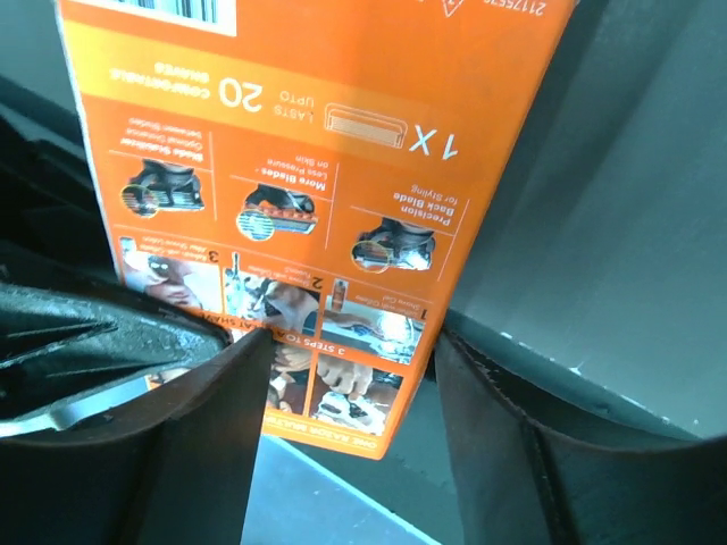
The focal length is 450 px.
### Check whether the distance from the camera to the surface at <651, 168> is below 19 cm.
yes

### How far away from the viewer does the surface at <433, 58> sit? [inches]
3.4 in

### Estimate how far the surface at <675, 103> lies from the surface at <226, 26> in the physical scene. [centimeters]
10.4 cm

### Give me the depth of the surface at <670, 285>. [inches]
5.0 in

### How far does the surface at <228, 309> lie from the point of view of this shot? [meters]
0.143 m

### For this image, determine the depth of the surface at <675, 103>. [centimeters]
10.5 cm

